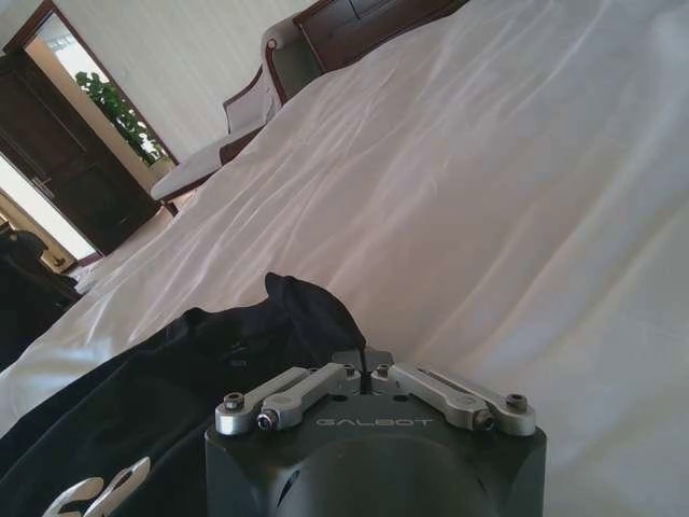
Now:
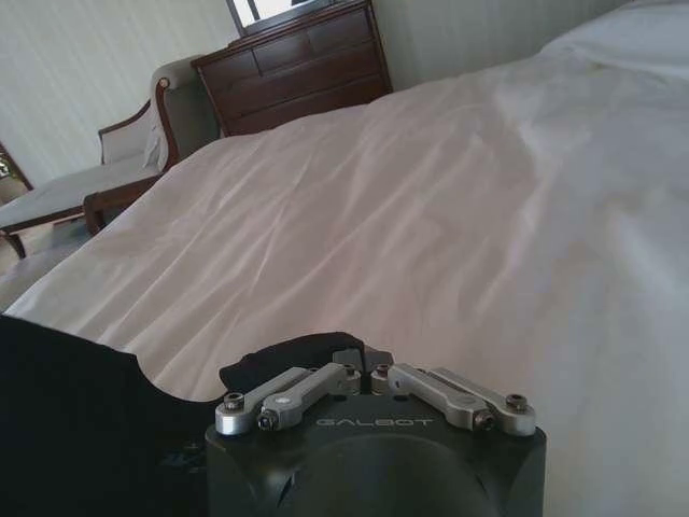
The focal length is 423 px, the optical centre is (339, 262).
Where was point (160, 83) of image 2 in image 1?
[269, 45]
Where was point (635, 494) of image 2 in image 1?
[596, 175]
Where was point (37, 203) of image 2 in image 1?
[183, 174]
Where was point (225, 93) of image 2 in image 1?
[326, 44]
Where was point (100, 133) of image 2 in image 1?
[225, 105]
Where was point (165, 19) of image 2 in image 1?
out of view
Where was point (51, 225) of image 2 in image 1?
[196, 191]
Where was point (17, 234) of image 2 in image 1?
[173, 202]
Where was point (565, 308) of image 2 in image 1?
[584, 94]
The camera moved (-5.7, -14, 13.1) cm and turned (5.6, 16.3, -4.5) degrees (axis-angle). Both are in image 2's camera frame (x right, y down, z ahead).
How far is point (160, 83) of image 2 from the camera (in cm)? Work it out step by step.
In image 1: (269, 45)
Lens distortion: small
Corrected for the turn = (269, 45) rotated by (-5.6, -16.3, 4.5) degrees = (159, 69)
Shift in y = 69 - 83 = -14 px
Pixels from centre = 69 - 262 = -193 px
Depth = (focal length * move down - pixels from centre * move ahead) / shift = (423 * (-14) - (-193) * 13.1) / (-14) = (-5922 - (-2528.3)) / (-14) = -3393.7 / (-14) = 242.4 cm
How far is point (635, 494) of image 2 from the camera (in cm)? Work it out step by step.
In image 1: (596, 175)
Lens distortion: small
Corrected for the turn = (596, 175) rotated by (-5.6, -16.3, 4.5) degrees = (454, 238)
Shift in y = 238 - 494 = -256 px
Pixels from centre = 238 - 262 = -24 px
Depth = (focal length * move down - pixels from centre * move ahead) / shift = (423 * (-14) - (-24) * 13.1) / (-256) = (-5922 - (-314.4)) / (-256) = -5607.6 / (-256) = 21.9 cm
